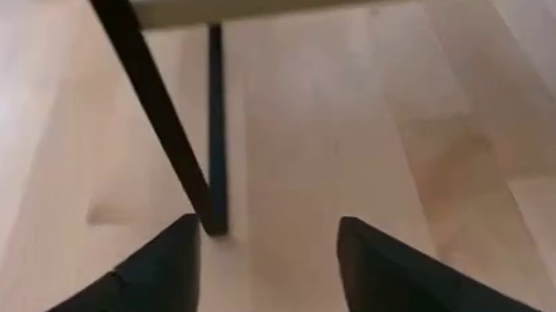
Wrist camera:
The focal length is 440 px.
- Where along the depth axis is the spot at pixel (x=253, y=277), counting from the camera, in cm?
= 22.2
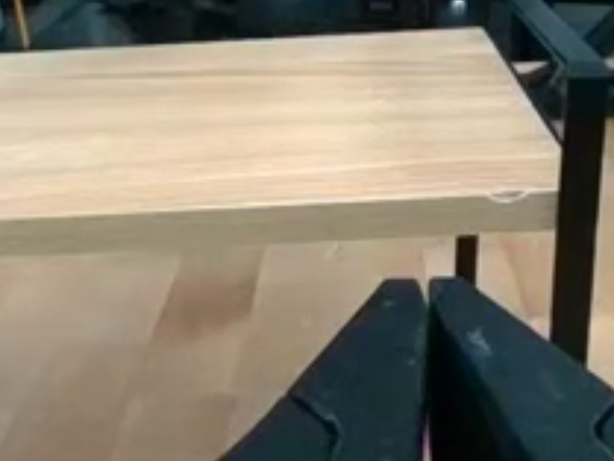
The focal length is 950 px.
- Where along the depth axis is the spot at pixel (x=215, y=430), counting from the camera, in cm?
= 41.1
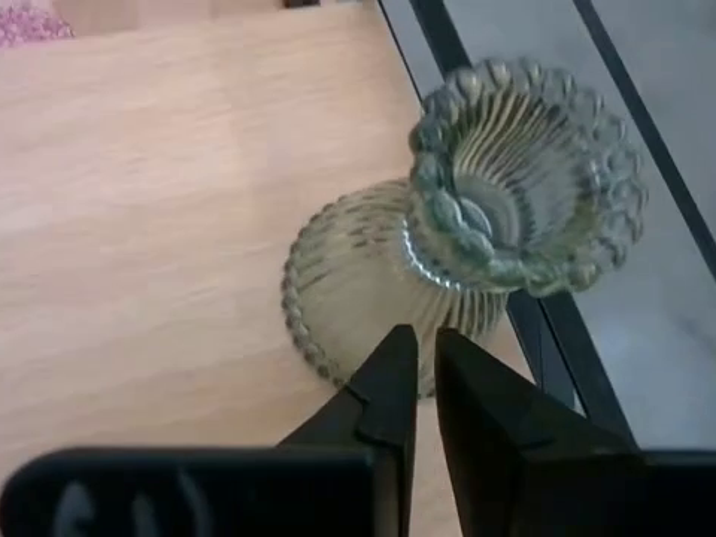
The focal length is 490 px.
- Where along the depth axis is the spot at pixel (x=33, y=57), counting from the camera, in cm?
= 15.9
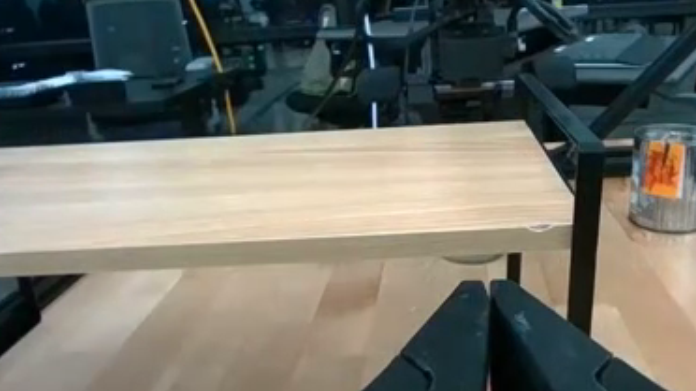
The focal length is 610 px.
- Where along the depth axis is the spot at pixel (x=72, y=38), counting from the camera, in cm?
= 344.8
